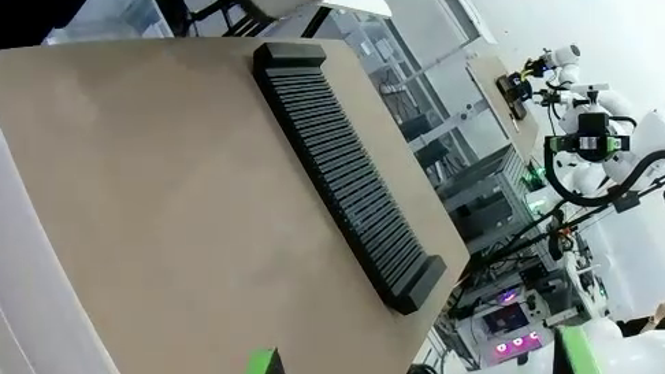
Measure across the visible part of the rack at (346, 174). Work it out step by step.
Actual size ≈ 48.5 cm
Opposite edges: (276, 42), (424, 303)
Size in pixels = √((424 - 276)² + (303 - 42)²) = 300 px
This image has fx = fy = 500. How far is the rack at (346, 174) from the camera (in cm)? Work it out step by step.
Depth = focal length × actual size / size in pixels = 500 × 48.5 / 300 = 80.8 cm
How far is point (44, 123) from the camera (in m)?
0.389
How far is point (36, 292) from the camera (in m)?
0.277
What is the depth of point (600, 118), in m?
0.845
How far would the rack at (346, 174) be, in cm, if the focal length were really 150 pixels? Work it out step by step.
Depth = focal length × actual size / size in pixels = 150 × 48.5 / 300 = 24.2 cm
